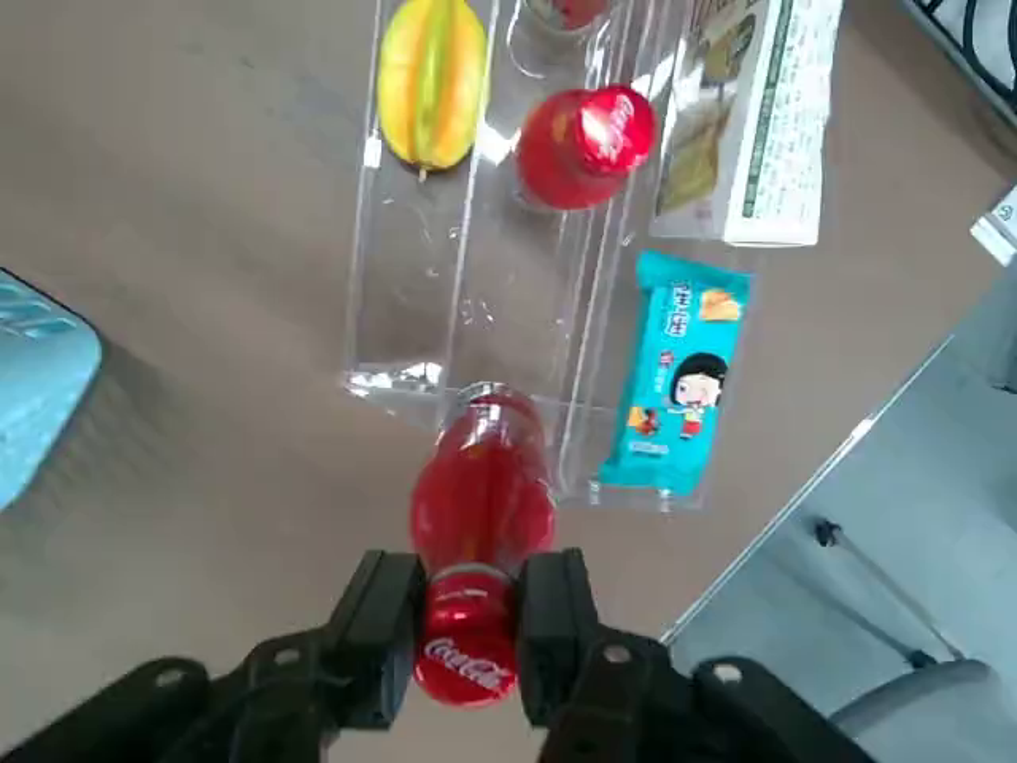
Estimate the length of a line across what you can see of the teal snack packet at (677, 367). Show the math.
Actual size: about 11.6 cm
Opposite edges: (655, 488), (696, 264)
Size in pixels = sqrt((696 - 655)^2 + (488 - 264)^2) = 228 px
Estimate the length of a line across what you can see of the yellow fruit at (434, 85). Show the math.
Actual size: about 6.8 cm
Opposite edges: (377, 85), (483, 85)
Size in pixels = 483 - 377 = 106 px
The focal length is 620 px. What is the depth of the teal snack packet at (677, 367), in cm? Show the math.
Distance from the camera = focal length * actual size / size in pixels = 620 * 11.6 / 228 = 31.5 cm
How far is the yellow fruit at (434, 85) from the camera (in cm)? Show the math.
Distance from the camera = focal length * actual size / size in pixels = 620 * 6.8 / 106 = 39.8 cm
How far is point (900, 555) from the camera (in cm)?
147.2
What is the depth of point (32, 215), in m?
0.431
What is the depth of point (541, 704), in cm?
11.2
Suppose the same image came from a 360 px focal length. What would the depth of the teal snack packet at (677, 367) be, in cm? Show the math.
Distance from the camera = focal length * actual size / size in pixels = 360 * 11.6 / 228 = 18.3 cm
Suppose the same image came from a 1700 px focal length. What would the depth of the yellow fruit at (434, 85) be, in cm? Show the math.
Distance from the camera = focal length * actual size / size in pixels = 1700 * 6.8 / 106 = 109.1 cm
